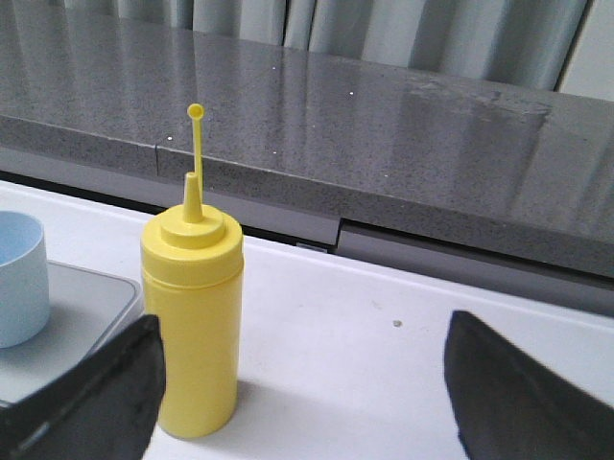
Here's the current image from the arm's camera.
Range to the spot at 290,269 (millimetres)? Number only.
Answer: 531
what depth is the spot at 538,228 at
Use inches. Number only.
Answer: 19.0
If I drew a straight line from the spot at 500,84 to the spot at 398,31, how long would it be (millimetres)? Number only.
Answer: 243
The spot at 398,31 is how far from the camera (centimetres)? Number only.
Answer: 102.9
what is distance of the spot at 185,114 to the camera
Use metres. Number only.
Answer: 0.641
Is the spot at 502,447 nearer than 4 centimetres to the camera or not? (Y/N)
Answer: N
